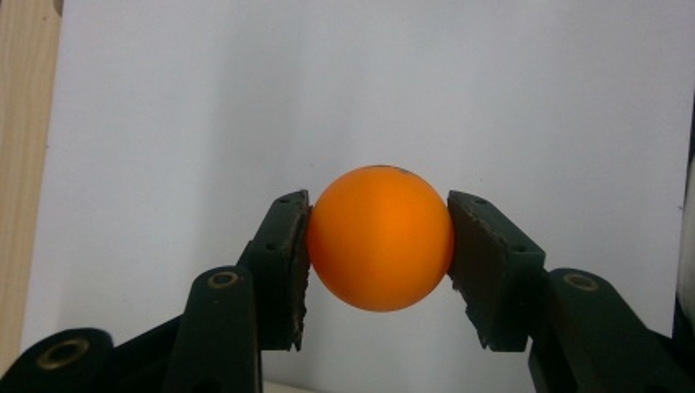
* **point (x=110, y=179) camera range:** 30.7 cm
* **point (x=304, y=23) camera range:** 28.4 cm
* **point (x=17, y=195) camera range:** 33.7 cm
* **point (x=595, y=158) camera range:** 24.7 cm
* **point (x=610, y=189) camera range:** 24.5 cm
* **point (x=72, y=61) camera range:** 31.6 cm
